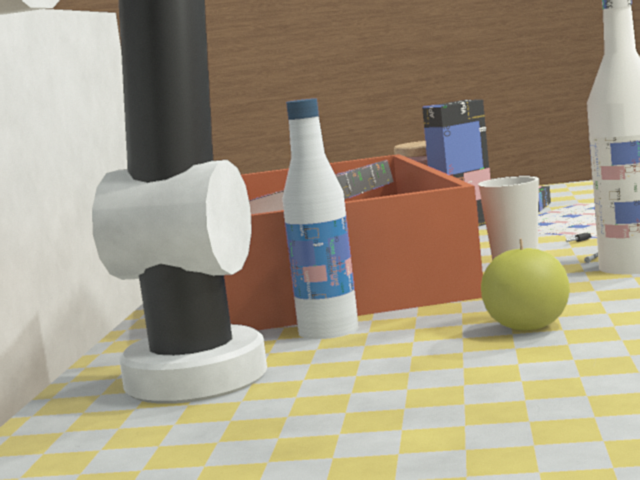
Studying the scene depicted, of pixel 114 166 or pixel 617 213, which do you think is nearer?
pixel 617 213

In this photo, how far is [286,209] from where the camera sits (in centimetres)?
104.8

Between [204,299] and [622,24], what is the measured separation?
55.0cm

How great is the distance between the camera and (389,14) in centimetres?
400.3

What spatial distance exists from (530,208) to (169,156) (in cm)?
44.2

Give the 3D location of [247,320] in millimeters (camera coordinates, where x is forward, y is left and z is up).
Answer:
(1114, 75, -83)

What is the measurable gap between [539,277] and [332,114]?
3029 millimetres

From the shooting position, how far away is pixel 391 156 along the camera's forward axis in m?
1.502

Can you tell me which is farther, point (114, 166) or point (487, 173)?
point (114, 166)

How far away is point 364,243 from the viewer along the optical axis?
3.662ft

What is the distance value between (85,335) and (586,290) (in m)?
0.820

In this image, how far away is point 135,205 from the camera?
90.0cm

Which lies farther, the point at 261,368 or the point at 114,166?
the point at 114,166

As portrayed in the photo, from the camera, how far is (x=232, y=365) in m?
0.912

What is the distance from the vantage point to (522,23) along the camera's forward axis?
425.3cm

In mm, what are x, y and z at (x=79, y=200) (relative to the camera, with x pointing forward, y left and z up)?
(1663, 371, 61)

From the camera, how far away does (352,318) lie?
3.494 feet
